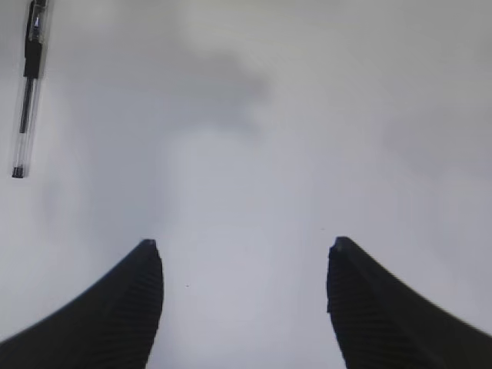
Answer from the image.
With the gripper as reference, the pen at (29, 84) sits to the left.
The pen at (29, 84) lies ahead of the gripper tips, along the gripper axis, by 22.0 centimeters.
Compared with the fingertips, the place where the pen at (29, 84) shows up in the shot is higher.
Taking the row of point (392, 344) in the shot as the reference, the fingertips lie above it.
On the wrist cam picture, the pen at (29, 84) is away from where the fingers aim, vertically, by 0.7 centimeters up.
